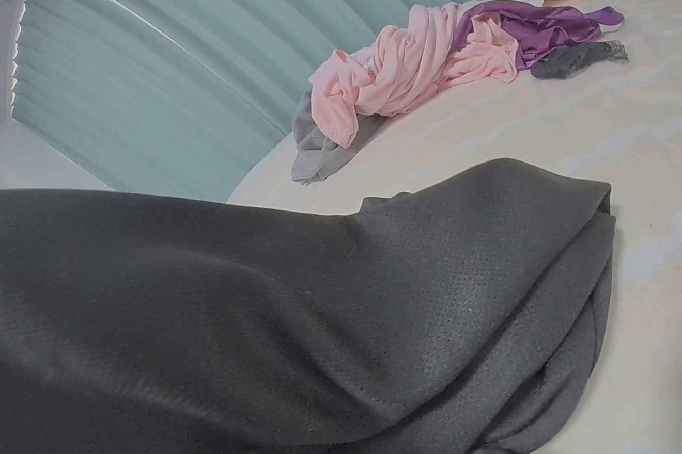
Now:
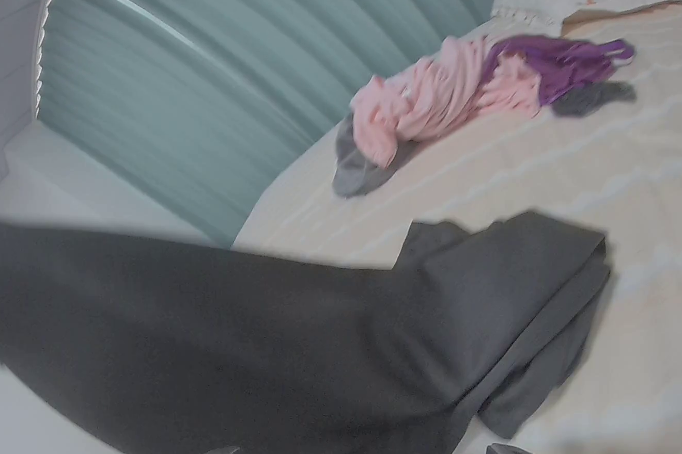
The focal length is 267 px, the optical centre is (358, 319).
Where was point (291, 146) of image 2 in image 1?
[267, 139]
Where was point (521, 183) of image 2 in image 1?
[495, 148]
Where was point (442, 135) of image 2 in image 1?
[409, 110]
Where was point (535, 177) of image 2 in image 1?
[512, 140]
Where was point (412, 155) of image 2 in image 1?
[377, 132]
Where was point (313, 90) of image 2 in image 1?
[289, 80]
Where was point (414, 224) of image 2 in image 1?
[366, 201]
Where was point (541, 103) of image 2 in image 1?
[519, 68]
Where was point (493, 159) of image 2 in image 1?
[463, 127]
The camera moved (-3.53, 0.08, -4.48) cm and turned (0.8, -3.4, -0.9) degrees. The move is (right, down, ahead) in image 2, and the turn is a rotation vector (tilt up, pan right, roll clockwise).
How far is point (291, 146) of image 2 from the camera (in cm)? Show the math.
In image 1: (267, 139)
Lens distortion: too large to triangulate
Depth by eye ≈ 157.5 cm
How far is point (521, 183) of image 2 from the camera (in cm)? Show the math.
In image 1: (495, 148)
Lens distortion: too large to triangulate
Depth by eye ≈ 20.4 cm
